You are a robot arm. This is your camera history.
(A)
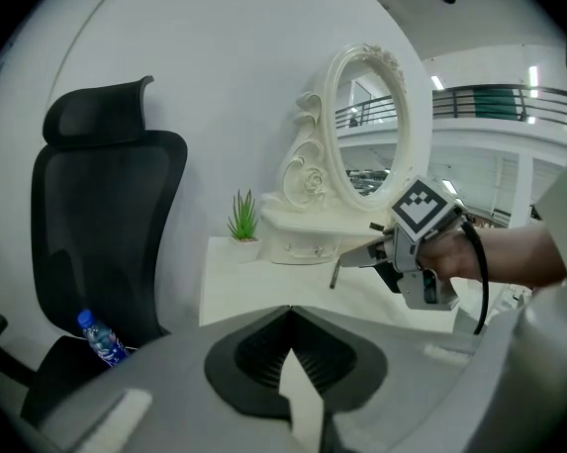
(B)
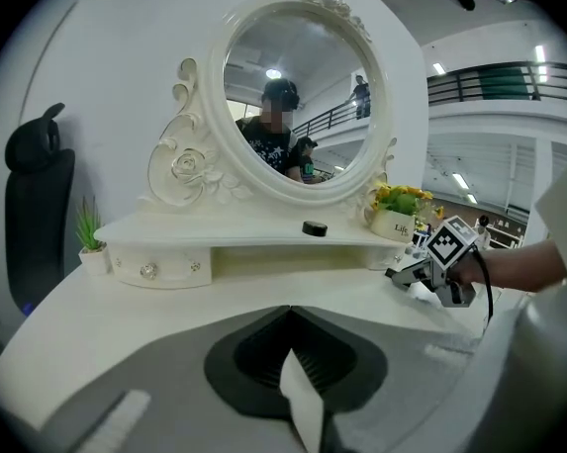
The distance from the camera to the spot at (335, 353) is 5.8 centimetres.
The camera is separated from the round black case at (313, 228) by 27.7 centimetres.
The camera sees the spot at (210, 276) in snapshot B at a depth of 22.1 centimetres.
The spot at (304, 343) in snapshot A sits 8.2 centimetres from the camera.
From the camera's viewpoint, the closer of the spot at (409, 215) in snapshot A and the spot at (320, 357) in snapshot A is the spot at (320, 357) in snapshot A.
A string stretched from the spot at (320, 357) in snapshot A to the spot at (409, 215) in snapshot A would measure 17.8 centimetres.
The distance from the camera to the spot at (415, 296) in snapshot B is 25.8 centimetres.
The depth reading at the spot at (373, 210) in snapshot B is 41.1 centimetres.
